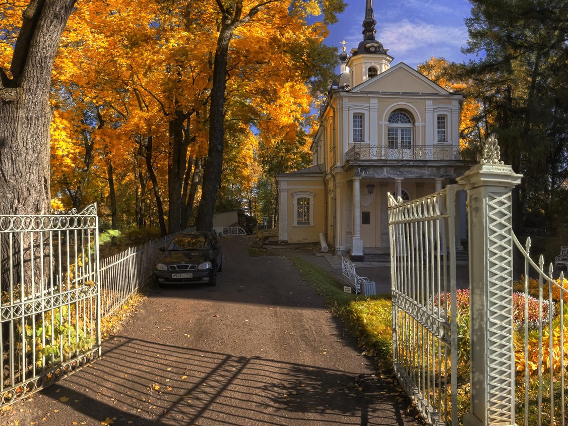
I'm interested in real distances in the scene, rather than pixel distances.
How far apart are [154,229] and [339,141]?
514 inches

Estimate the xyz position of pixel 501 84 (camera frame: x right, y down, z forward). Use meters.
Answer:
(11.79, -6.94, 26.21)

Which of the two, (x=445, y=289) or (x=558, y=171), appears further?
(x=558, y=171)

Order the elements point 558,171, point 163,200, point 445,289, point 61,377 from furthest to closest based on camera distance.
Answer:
point 163,200 > point 558,171 > point 61,377 > point 445,289

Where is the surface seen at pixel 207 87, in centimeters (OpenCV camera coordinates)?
(-302, -508, 2101)

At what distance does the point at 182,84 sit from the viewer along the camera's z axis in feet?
67.5

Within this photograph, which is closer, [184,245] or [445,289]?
[445,289]

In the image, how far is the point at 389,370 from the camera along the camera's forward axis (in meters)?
6.73

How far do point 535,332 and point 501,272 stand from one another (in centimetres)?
452

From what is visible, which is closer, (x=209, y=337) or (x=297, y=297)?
(x=209, y=337)

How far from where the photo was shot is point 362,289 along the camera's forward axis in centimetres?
1290

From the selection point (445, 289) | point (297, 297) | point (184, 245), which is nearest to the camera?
point (445, 289)

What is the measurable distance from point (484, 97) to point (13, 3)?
21.5 meters

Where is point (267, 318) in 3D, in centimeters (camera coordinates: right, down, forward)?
(-29, 202, 985)

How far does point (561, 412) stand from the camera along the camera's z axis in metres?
4.58

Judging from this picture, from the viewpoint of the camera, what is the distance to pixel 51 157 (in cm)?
1719

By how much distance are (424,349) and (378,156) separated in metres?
21.2

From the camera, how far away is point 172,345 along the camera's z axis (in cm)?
815

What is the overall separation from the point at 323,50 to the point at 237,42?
327 cm

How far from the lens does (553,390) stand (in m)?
4.66

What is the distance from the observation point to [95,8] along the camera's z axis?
17198mm

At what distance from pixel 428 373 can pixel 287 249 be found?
24.4 metres

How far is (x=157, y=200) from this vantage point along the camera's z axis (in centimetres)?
2753
